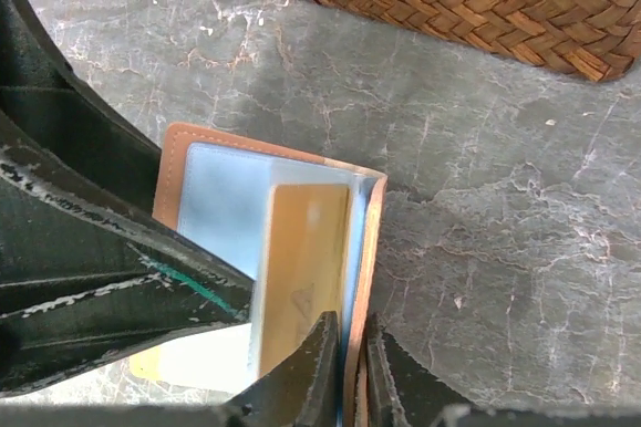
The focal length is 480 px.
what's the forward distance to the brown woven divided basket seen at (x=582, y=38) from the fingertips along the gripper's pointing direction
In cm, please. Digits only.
6.9
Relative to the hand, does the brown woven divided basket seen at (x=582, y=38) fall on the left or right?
right
